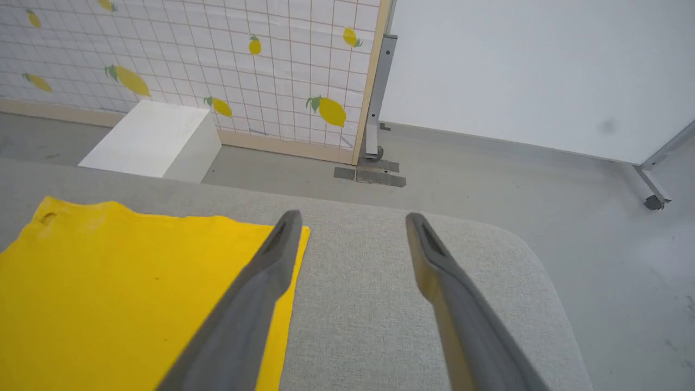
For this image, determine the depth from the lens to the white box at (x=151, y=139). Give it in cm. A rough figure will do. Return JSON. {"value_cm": 71}
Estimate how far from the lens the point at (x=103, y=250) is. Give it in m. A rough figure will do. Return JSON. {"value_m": 0.29}
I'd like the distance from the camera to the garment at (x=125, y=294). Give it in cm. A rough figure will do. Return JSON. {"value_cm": 27}
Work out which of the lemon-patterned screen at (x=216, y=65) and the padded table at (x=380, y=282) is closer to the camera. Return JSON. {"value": "padded table"}
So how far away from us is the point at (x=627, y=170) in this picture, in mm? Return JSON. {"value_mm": 1110}
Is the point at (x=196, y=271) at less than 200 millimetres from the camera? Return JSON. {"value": false}
